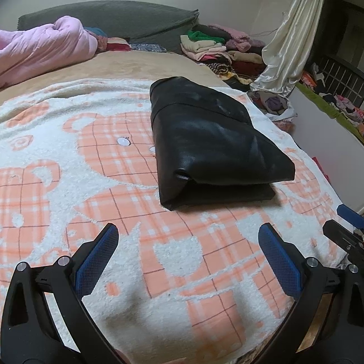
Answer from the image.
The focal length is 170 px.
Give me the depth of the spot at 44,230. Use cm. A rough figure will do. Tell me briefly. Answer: Looks like 15 centimetres.
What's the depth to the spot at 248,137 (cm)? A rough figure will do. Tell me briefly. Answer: The camera is 23 centimetres from the spot at 248,137.
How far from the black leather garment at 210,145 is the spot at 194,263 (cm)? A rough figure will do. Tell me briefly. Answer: Roughly 14 centimetres.
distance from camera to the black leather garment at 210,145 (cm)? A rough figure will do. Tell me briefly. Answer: 21 centimetres.
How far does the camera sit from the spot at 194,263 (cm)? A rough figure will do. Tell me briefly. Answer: I'd estimate 18 centimetres.
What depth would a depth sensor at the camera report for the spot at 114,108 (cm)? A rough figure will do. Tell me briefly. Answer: Its depth is about 38 centimetres.
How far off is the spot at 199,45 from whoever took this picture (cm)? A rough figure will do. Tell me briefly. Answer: Maybe 127 centimetres.
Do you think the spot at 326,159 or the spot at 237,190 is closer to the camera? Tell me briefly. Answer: The spot at 237,190 is the nearer one.
